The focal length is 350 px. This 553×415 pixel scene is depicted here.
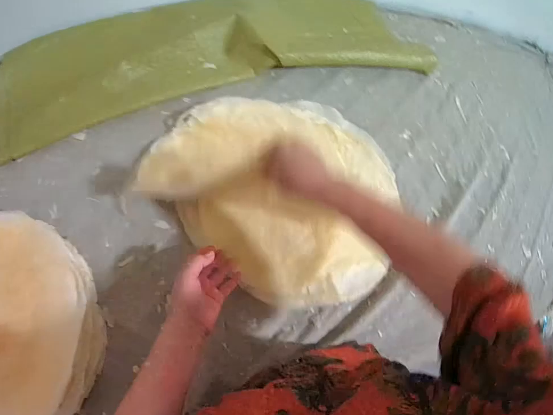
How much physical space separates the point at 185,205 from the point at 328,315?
12.20 inches

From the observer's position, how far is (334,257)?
22.88 inches

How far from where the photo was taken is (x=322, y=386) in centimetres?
30.5

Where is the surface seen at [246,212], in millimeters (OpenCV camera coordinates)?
(-51, 9, 599)

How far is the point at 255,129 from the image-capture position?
0.66 m

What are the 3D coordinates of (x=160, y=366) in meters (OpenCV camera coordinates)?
(-0.135, 0.182, 0.362)

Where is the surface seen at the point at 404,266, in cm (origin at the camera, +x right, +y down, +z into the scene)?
(14.2, 6.0, 36.6)

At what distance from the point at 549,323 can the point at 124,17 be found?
5.289ft

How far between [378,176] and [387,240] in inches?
13.23

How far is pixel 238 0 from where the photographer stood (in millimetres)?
789

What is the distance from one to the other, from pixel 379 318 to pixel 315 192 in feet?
0.98

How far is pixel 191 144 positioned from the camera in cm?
64.5

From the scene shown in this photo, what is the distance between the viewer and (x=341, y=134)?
70.5 centimetres

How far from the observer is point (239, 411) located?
28.7cm

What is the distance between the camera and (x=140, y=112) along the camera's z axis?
682mm

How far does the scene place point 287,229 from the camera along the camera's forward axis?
0.59 meters

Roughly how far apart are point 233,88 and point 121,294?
475 millimetres
